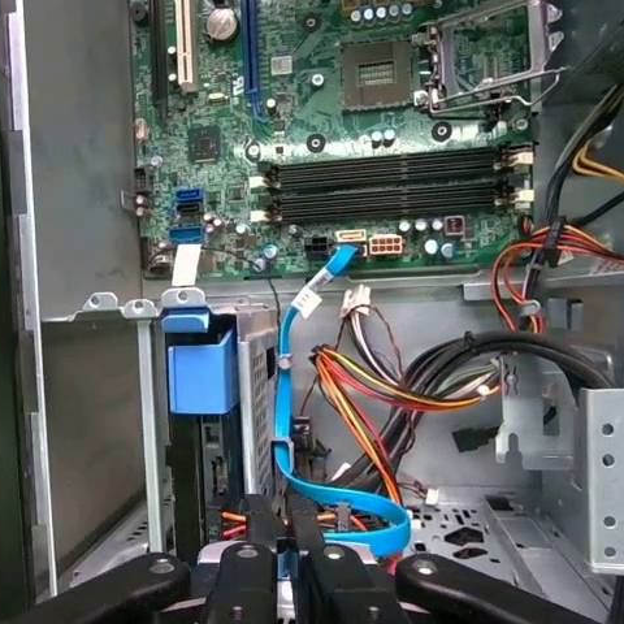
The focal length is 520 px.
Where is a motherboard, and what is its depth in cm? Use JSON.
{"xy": [298, 135], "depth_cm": 32.2}
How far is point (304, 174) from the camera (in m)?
0.317
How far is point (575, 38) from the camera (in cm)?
25.3
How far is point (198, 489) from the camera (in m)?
0.200
